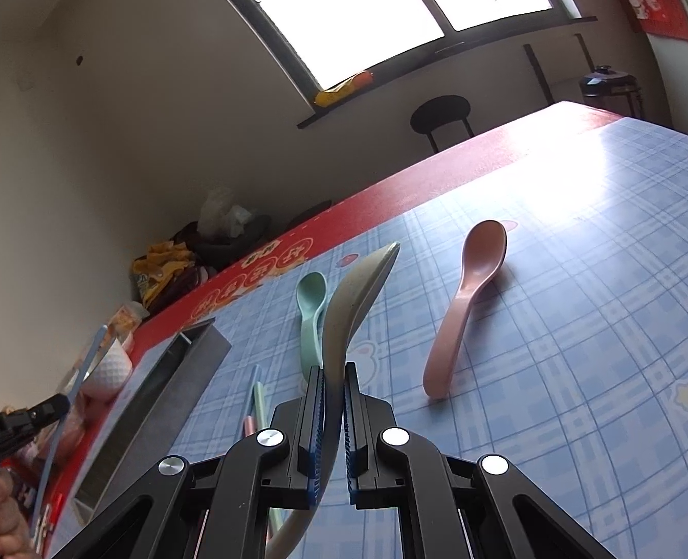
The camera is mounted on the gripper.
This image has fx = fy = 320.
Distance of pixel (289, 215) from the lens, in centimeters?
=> It's roughly 135.5 centimeters from the lens.
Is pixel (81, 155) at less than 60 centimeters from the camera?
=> nope
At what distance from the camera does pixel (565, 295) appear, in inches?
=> About 6.3 inches from the camera.
